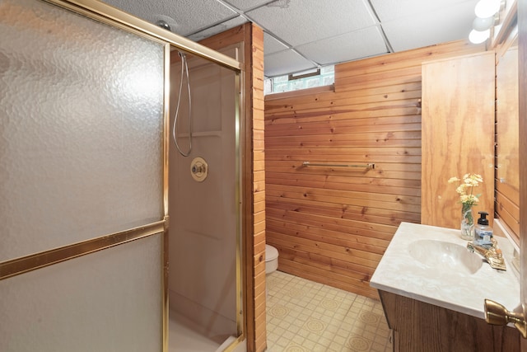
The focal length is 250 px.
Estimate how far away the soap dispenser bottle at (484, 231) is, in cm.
129.0
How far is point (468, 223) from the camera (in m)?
1.500
